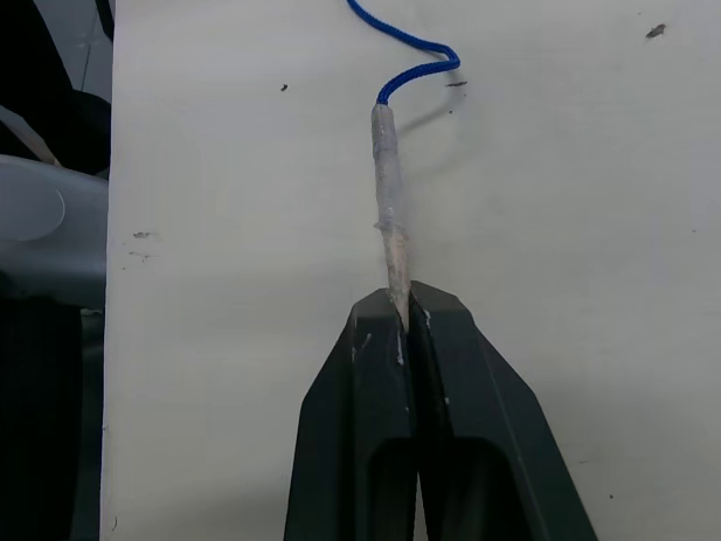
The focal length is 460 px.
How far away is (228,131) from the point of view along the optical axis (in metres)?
0.13

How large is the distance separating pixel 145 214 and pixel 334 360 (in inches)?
3.00

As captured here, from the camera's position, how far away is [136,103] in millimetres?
135

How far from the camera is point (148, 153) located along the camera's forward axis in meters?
0.13

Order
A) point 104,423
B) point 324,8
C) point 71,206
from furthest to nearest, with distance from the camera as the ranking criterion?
point 71,206 → point 324,8 → point 104,423

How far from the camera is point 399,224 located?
0.356ft

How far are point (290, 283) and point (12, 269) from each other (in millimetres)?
270

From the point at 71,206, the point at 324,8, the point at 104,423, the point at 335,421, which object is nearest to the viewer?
the point at 335,421

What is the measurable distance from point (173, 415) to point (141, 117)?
87 millimetres

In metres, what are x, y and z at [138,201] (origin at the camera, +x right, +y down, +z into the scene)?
(-0.059, -0.018, 0.121)

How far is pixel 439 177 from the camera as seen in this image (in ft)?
0.37

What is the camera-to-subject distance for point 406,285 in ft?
0.31

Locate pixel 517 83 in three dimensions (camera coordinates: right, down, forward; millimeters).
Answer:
(42, -50, 122)

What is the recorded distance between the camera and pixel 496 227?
0.11m

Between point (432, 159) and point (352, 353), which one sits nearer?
point (352, 353)

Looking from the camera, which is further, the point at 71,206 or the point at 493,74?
the point at 71,206

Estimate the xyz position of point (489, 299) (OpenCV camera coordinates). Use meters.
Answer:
(0.029, 0.006, 0.103)

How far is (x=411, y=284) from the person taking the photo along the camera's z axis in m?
0.10

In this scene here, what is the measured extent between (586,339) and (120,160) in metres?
0.13

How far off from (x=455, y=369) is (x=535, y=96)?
0.288 feet

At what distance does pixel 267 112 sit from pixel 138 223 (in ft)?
0.15

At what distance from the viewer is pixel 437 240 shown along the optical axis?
10.7 centimetres
